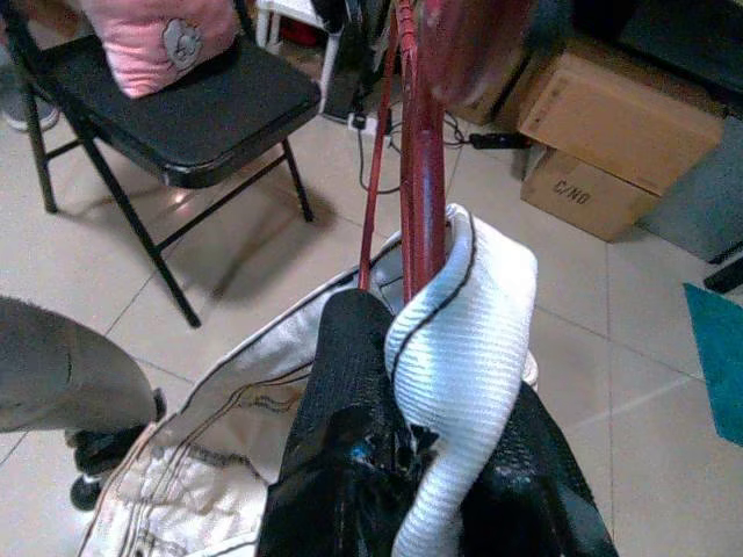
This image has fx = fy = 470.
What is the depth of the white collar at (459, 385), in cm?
6.1
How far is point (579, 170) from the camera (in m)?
1.315
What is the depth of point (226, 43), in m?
0.893
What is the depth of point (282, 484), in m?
0.057
